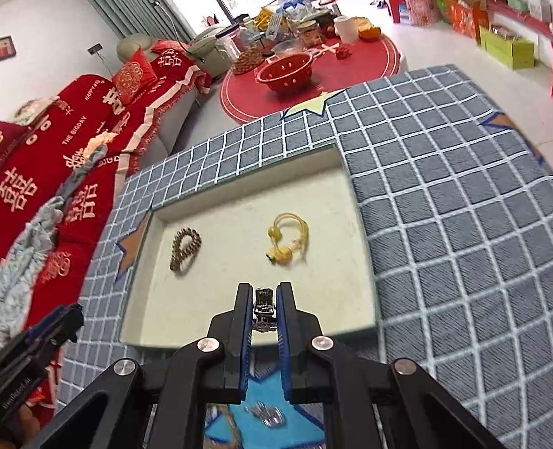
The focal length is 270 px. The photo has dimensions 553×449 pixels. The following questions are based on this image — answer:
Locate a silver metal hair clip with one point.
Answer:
(263,307)

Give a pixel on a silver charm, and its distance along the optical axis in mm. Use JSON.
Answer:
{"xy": [269, 414], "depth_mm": 192}

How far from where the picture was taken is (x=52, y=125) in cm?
130.2

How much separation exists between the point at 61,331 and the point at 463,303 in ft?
1.070

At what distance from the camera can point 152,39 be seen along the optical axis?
227.0cm

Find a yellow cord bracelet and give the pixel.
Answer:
(285,240)

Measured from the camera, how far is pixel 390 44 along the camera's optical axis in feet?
2.328

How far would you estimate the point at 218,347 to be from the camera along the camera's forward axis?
0.071 meters

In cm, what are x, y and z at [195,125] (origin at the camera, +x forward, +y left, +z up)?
(199.3, 63.5, 79.0)

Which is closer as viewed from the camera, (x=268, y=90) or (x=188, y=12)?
(x=268, y=90)

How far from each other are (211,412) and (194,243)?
0.674 ft

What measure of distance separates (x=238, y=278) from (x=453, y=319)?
219 mm

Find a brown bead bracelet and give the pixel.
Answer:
(183, 250)

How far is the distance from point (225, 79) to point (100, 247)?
937 millimetres

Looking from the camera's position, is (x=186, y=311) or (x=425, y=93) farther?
(x=425, y=93)

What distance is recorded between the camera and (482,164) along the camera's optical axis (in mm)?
237

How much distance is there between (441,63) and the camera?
123.9 cm

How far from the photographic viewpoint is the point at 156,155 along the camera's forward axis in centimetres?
139.8

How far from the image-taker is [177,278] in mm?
330

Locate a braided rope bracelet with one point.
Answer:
(224, 430)

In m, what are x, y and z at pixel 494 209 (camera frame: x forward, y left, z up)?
(0.207, -0.217, 0.014)

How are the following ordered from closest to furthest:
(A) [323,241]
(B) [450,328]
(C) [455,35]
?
(B) [450,328] < (A) [323,241] < (C) [455,35]
